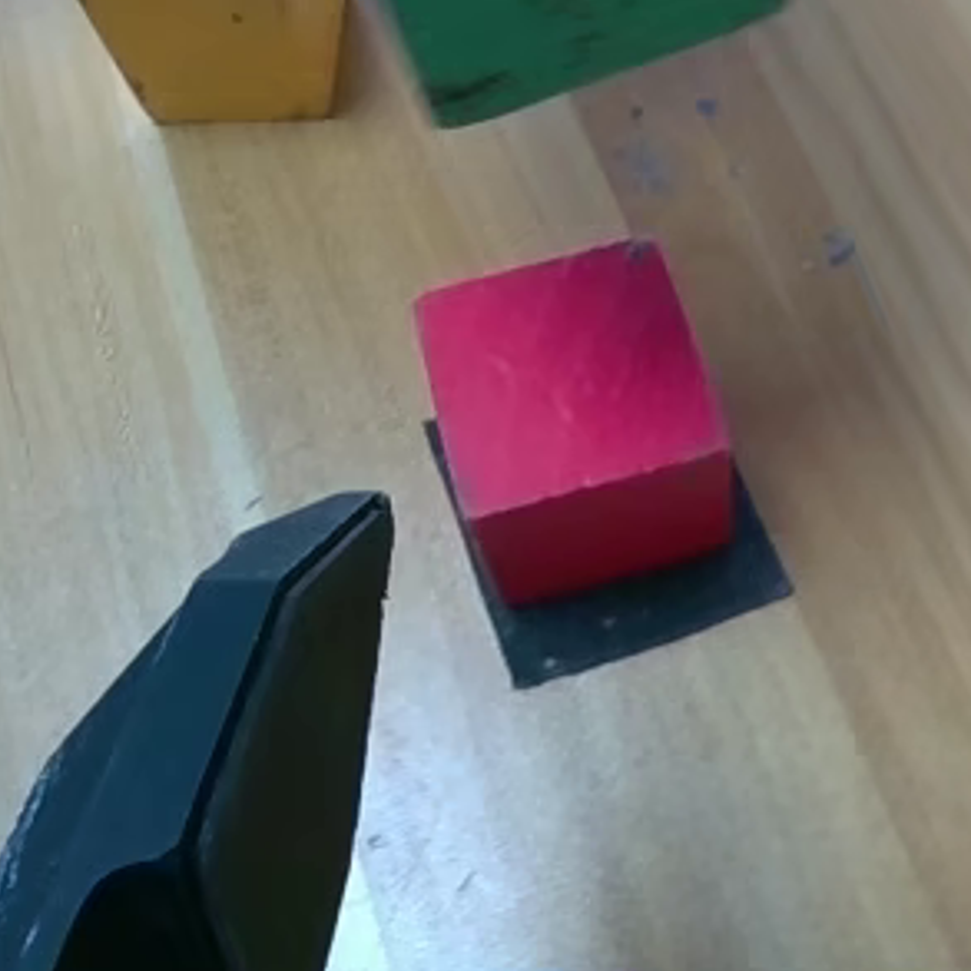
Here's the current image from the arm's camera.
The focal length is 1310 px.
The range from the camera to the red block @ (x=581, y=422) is 0.201 meters.
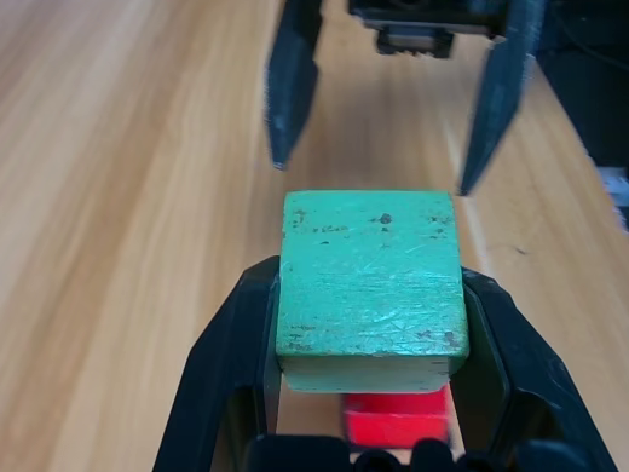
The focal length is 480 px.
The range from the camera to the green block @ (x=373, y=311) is 0.107 meters.
